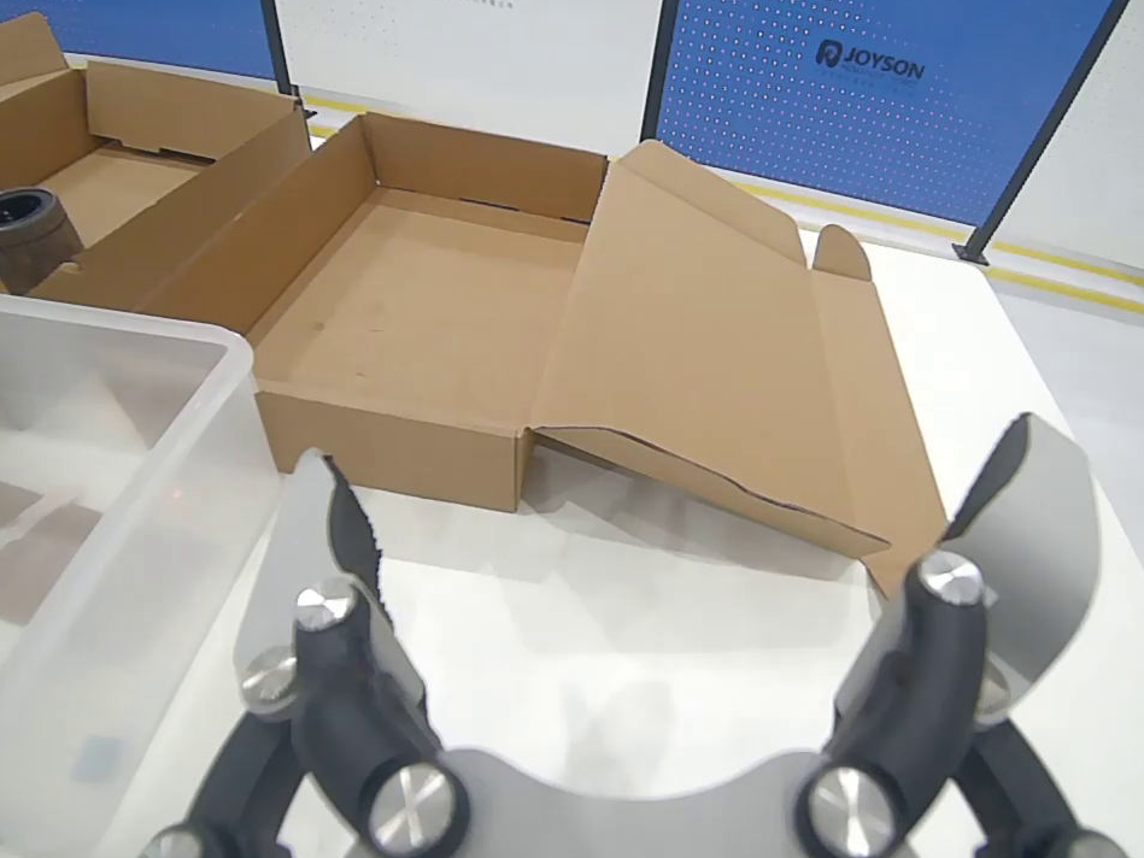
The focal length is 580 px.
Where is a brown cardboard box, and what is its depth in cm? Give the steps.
Position in the image: (438, 295)
Edge pixels: (198, 250), (905, 394)
Apparent size = √((905 − 198)² + (394 − 250)²) = 722 px
True size ≈ 48.1 cm
Distance from the camera = focal length × true size / apparent size = 580 × 48.1 / 722 = 38.6 cm
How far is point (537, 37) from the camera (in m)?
2.09
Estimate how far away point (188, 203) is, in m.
0.37
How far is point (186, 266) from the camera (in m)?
0.32
